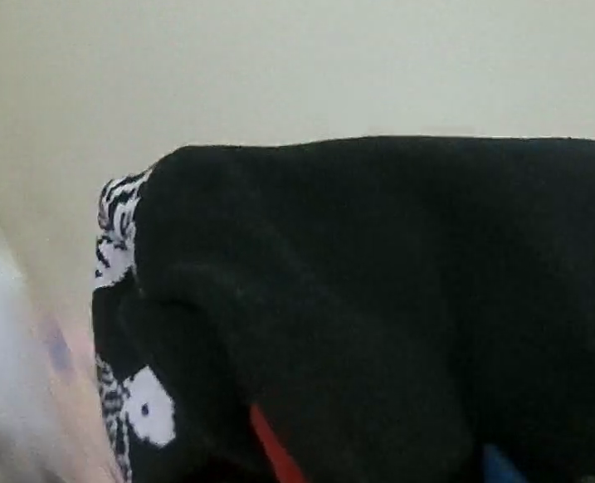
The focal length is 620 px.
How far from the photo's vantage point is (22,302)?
309 mm

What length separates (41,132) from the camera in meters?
0.497

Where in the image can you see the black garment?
[461, 304]

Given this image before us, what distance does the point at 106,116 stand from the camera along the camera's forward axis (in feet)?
1.622

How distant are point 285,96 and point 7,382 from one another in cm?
31.5

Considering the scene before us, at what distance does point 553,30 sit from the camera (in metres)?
0.472

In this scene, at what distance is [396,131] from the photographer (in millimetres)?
498

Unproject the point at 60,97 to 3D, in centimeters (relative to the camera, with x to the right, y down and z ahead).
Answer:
(-20.4, -12.4, 49.0)

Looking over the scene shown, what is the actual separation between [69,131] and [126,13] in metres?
0.108

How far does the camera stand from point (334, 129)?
0.498 metres

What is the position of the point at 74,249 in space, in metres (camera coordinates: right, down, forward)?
(-0.199, 0.003, 0.524)

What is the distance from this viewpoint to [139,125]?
497mm

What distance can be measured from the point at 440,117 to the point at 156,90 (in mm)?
234

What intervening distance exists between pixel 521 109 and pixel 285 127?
0.197m

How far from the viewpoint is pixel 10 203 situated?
1.678 ft
